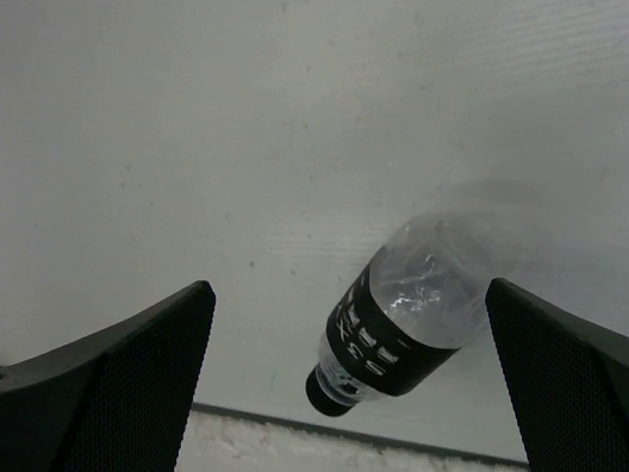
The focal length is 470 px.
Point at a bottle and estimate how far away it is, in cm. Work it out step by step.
Position in the image: (412, 308)
Edges: (364, 271), (449, 356)
Size in the image = sqrt((449 - 364)^2 + (356 - 271)^2) = 120 px
Real size: about 5.4 cm
Depth = focal length * real size / size in the image = 470 * 5.4 / 120 = 21.1 cm
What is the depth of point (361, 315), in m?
0.211
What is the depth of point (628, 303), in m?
0.220
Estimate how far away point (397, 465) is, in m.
0.292
